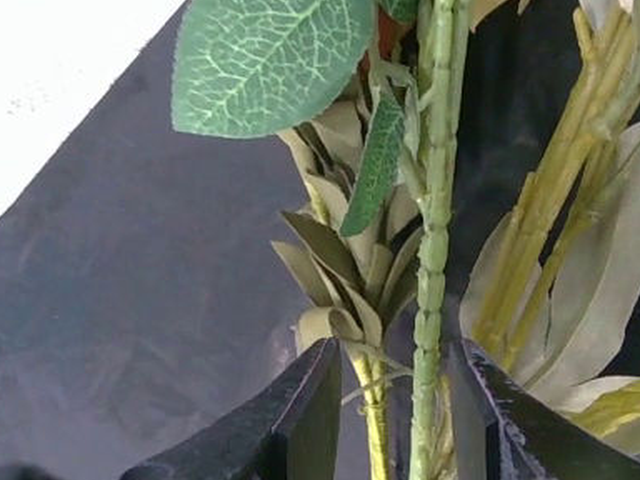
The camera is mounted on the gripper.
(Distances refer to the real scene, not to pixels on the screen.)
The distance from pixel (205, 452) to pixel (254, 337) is 0.145 m.
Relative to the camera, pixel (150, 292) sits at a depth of 0.264 m.
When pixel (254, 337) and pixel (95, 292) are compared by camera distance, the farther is pixel (95, 292).
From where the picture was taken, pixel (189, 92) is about 0.125 m away.
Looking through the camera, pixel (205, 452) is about 0.085 m away.
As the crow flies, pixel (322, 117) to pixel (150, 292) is 0.145 m.
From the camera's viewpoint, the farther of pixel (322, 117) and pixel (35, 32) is pixel (35, 32).
